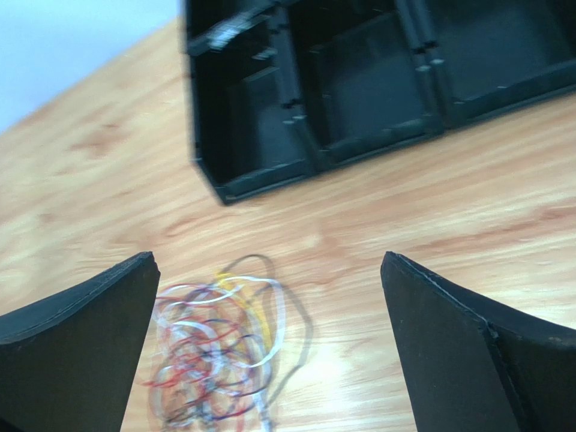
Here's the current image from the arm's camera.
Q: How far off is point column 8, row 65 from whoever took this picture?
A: approx. 61.6 cm
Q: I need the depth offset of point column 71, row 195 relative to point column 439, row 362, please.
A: approx. 51.3 cm
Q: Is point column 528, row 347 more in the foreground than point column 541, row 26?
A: yes
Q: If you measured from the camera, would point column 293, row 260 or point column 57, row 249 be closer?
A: point column 293, row 260
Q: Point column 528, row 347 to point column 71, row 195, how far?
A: approx. 67.7 cm
